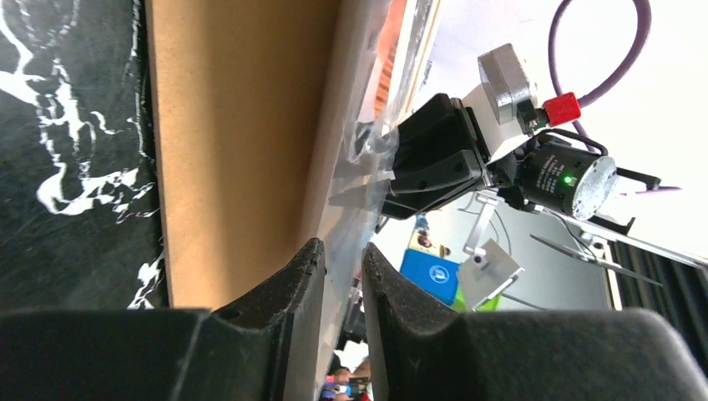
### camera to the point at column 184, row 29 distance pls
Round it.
11 centimeters

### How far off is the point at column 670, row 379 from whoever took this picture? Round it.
3 centimeters

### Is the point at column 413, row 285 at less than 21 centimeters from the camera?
yes

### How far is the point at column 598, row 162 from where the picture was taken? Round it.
28 centimeters

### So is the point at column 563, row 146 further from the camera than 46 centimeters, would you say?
no

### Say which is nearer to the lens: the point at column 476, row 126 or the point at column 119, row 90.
the point at column 119, row 90

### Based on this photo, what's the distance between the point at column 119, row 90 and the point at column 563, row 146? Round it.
32 centimeters

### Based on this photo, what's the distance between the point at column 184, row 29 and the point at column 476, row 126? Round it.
23 centimeters

